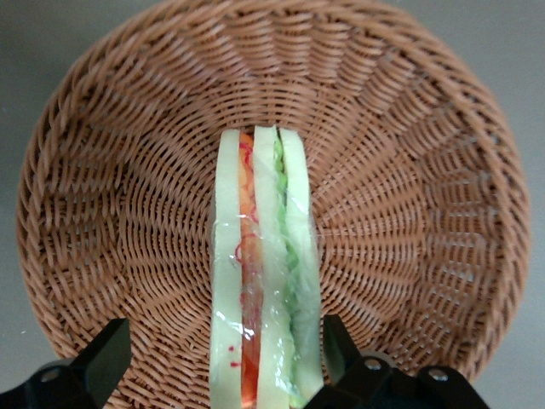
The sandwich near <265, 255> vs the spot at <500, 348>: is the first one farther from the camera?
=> No
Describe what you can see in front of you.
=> A brown woven basket sits on a plain grey surface, with a plastic-wrapped sandwich on pale bread, with red-orange and green fillings, in view over it. The two black fingers of my gripper show at the bottom edge of the view, on either side of the sandwich.
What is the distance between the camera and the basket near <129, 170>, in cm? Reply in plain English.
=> Somewhere near 22.1 cm.
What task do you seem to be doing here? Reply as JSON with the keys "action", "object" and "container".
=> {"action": "picking up or placing", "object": "wrapped sandwich", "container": "woven basket"}
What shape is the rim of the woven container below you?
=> Round, roughly circular
